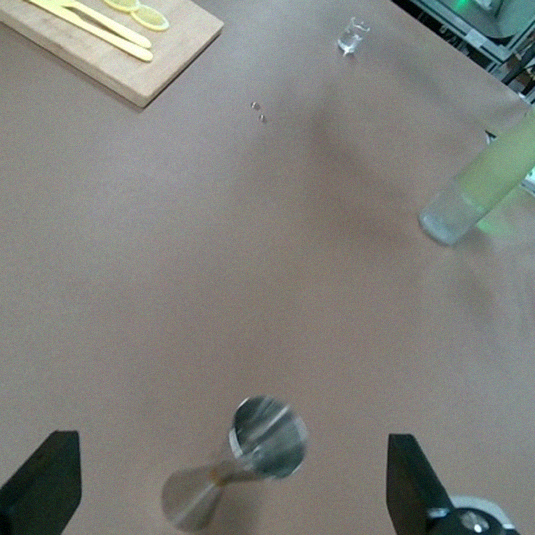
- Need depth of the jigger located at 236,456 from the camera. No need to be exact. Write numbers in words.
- Twenty-eight centimetres.
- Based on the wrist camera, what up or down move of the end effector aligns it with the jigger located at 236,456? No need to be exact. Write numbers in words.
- Six centimetres down.
